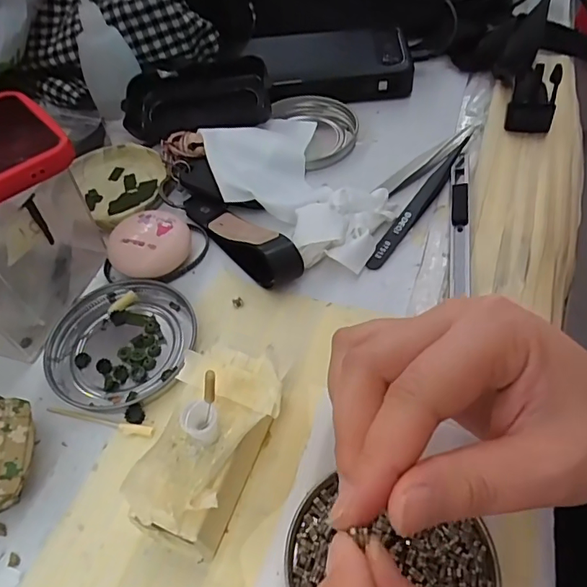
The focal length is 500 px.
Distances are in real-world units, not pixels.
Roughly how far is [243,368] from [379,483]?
94 mm

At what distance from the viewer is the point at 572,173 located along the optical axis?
334 mm

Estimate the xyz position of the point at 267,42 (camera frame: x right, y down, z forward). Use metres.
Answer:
(-0.022, -0.212, 0.425)

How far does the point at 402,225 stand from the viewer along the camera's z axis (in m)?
0.310

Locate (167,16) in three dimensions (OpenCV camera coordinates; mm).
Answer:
(-96, -212, 385)

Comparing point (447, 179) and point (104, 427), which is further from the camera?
point (447, 179)

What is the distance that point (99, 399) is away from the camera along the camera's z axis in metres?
0.258

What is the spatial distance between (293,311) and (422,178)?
133 millimetres

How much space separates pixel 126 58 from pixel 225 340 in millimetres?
253

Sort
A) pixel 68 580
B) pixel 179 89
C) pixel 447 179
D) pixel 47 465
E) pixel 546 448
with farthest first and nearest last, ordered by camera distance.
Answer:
pixel 179 89 > pixel 447 179 > pixel 47 465 > pixel 68 580 > pixel 546 448

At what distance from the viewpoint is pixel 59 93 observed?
0.418 meters

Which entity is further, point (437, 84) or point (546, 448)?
point (437, 84)

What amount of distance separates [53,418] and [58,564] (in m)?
0.069

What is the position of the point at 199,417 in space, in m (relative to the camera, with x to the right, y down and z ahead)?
(-0.038, 0.051, 0.204)

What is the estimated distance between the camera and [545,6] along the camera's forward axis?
40.1 cm

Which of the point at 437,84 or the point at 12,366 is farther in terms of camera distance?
the point at 437,84

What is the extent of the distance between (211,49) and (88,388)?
31.0 cm

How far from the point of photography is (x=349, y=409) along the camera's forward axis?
0.548ft

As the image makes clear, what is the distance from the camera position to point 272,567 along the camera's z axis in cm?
20.3

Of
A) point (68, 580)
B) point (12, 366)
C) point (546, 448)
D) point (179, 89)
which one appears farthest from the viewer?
point (179, 89)

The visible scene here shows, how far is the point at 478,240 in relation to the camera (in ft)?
0.978

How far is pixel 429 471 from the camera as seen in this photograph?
144mm

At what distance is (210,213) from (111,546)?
196 mm
